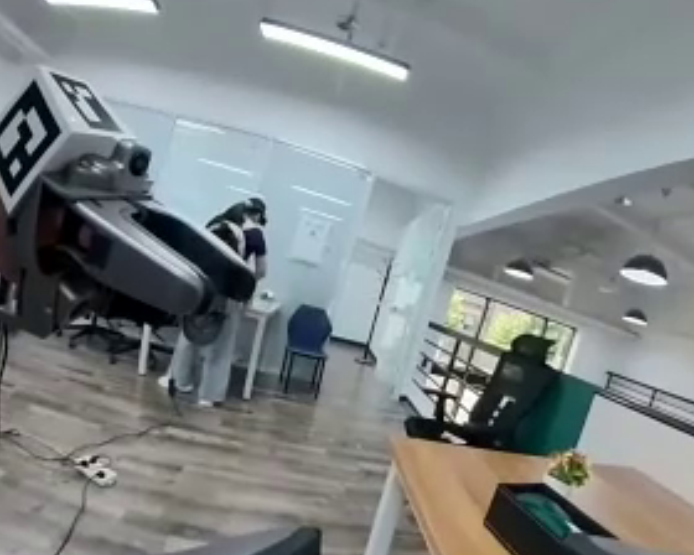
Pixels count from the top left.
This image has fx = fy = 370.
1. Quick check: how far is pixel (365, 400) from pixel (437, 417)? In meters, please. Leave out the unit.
1.77
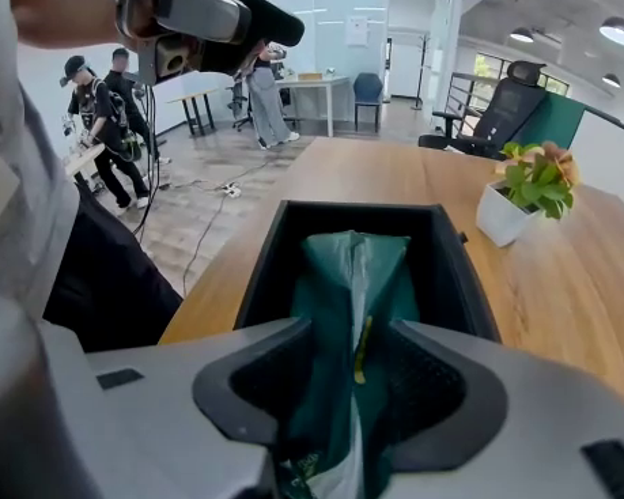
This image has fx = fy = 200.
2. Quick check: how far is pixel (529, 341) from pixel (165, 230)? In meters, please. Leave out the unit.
2.01
